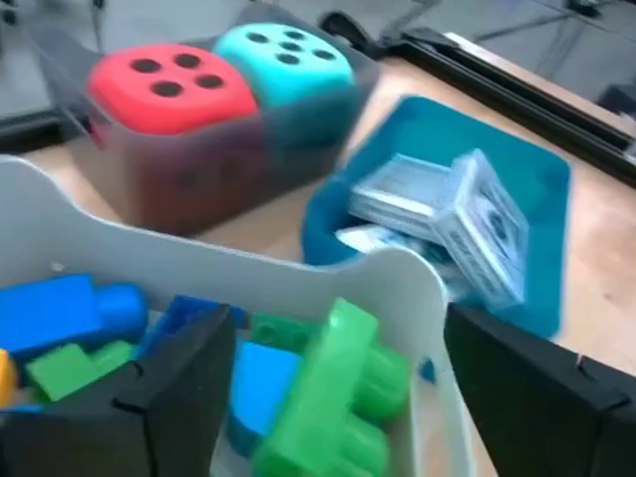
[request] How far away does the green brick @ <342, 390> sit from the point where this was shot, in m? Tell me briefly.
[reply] Looking through the camera, the green brick @ <342, 390> is about 0.148 m away.
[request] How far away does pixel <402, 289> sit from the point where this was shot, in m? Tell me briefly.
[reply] Looking through the camera, pixel <402, 289> is about 0.183 m away.
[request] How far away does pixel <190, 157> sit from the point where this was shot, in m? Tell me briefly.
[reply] Looking through the camera, pixel <190, 157> is about 0.216 m away.
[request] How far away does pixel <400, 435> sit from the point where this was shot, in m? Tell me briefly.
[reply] Looking through the camera, pixel <400, 435> is about 0.163 m away.
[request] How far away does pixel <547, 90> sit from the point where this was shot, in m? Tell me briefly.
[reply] Looking through the camera, pixel <547, 90> is about 0.575 m away.
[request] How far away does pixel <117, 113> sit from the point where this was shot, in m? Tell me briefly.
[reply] Looking through the camera, pixel <117, 113> is about 0.210 m away.
